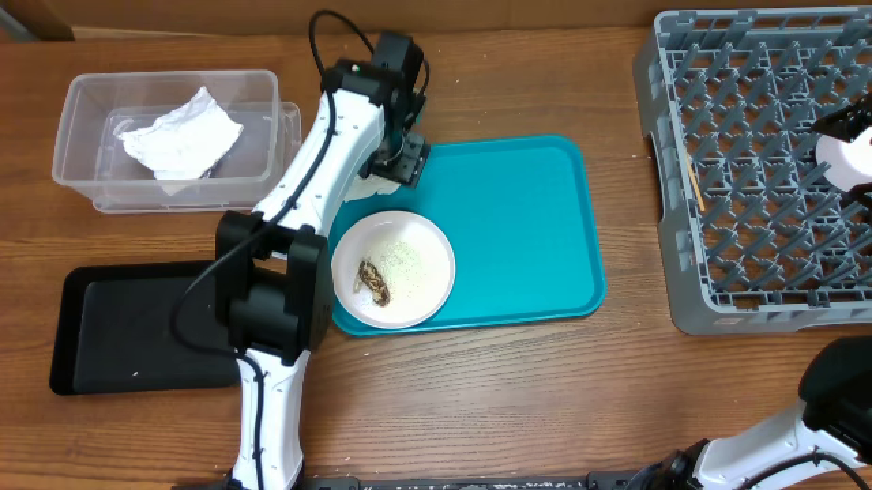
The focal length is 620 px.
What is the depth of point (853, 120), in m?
0.60
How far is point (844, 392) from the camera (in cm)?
46.4
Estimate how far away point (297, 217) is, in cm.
53.1
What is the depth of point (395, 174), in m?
0.81
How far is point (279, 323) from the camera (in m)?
0.55
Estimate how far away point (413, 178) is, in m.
0.83
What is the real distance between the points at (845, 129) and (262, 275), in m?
0.57
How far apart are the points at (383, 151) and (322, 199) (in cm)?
22.9
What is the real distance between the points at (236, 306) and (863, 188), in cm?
68.2
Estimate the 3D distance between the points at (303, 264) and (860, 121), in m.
0.55
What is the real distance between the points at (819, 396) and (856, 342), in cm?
5.1
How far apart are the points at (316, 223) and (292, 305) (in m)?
0.07
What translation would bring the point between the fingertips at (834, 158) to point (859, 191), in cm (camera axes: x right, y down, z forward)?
3.2, 3.6, 0.6
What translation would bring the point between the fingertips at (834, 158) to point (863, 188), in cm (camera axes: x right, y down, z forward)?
3.5, 3.3, 0.5
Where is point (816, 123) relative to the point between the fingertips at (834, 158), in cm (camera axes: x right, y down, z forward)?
-3.3, -3.5, -2.2
